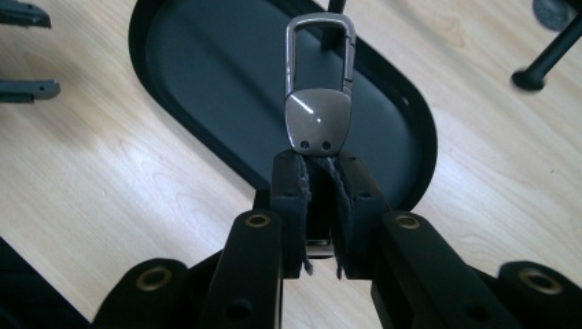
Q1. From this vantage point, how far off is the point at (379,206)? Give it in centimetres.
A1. Around 8 centimetres.

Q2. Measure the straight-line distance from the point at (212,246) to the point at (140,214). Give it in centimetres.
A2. I'd say 7 centimetres.

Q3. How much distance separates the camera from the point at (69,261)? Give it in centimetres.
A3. 27 centimetres.

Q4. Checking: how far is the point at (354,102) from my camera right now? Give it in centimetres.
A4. It's 28 centimetres away.

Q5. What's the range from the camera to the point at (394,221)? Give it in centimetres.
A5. Its depth is about 7 centimetres.

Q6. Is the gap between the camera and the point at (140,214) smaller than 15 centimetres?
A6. no

